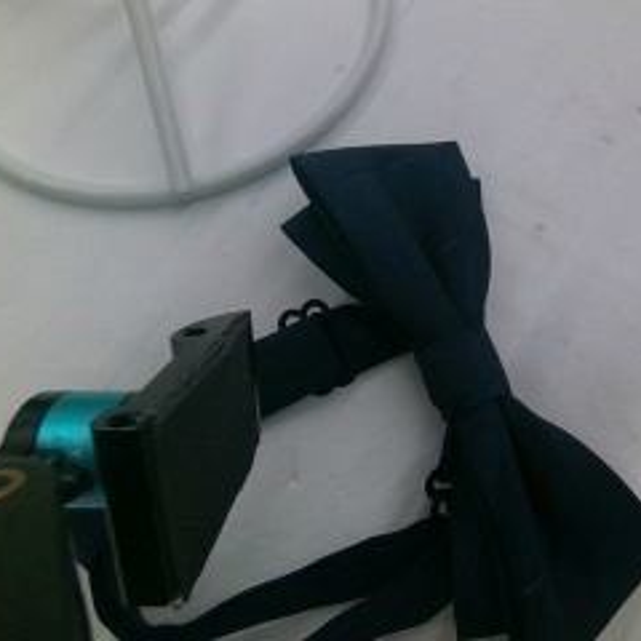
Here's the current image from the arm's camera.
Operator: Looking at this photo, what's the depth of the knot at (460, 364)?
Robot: It's 125 mm away.
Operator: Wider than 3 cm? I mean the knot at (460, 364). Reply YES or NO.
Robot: NO
